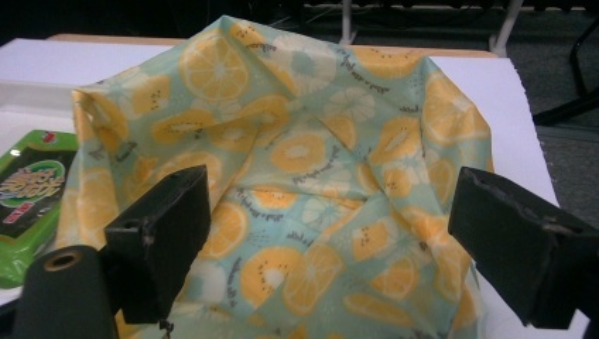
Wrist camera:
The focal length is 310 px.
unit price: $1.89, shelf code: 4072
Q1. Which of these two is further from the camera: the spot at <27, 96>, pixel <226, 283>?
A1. the spot at <27, 96>

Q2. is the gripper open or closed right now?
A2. the gripper is open.

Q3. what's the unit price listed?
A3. $1.89

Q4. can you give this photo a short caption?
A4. fruit-print fabric between two black gripper fingers

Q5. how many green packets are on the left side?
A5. there's one green packet.

